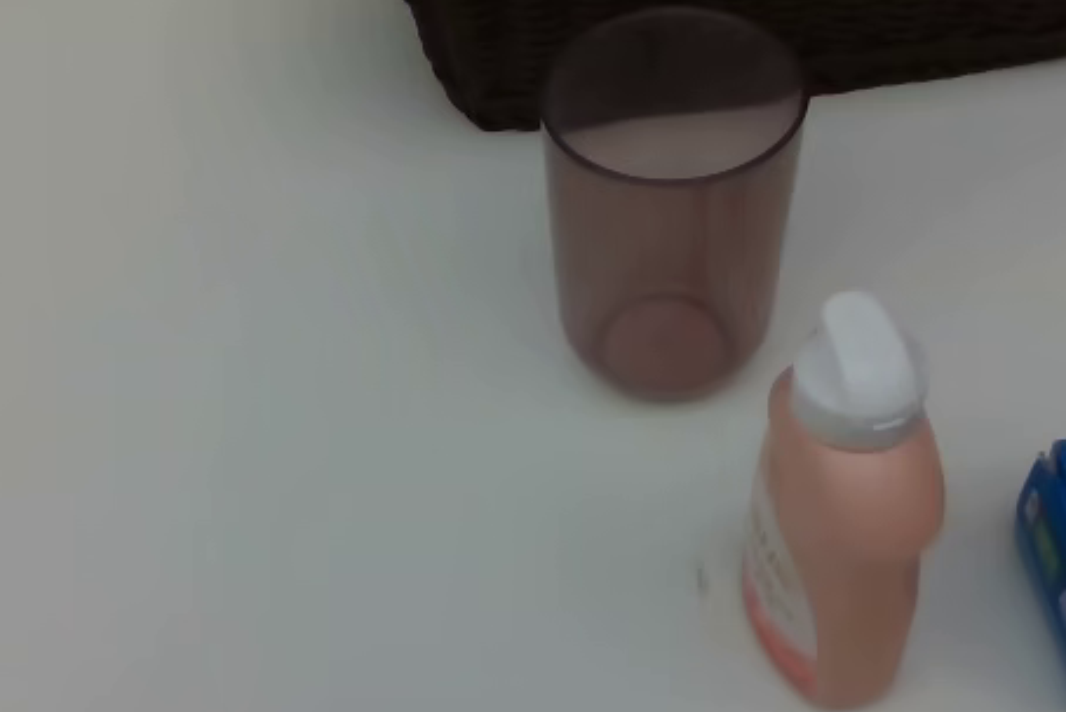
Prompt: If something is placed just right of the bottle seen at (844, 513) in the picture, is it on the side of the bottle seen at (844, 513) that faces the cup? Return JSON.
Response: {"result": "no"}

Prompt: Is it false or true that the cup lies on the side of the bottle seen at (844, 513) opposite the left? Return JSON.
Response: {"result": "false"}

